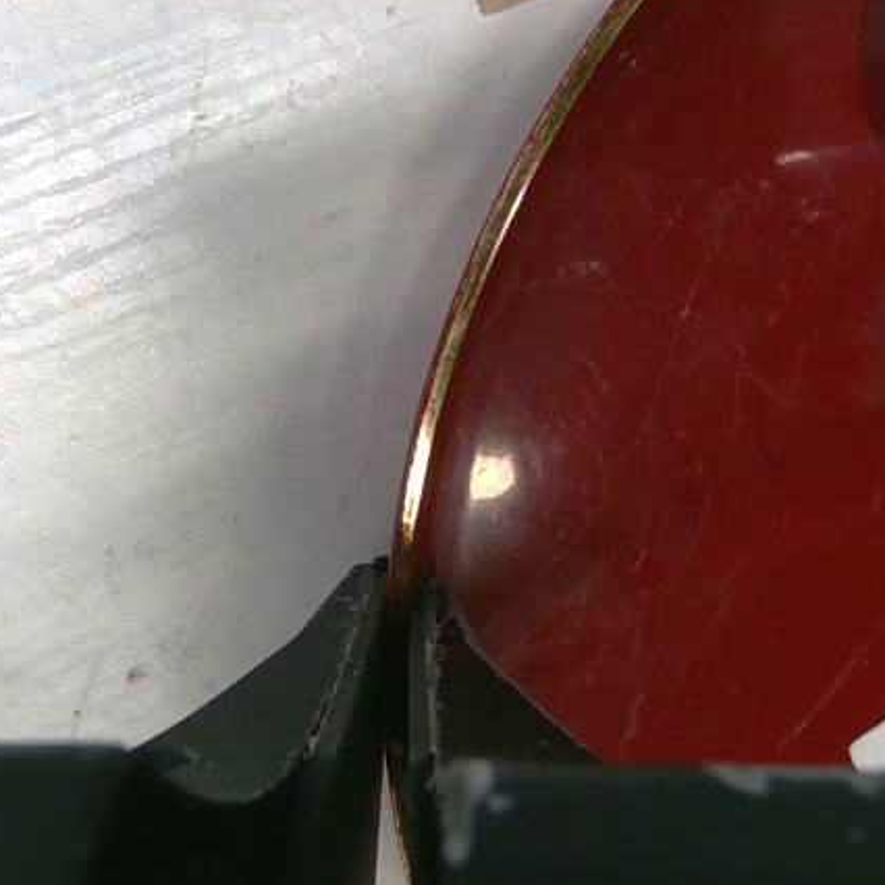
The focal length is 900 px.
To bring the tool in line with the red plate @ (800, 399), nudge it right.
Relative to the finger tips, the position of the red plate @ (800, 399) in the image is higher.
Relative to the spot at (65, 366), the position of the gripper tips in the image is lower.
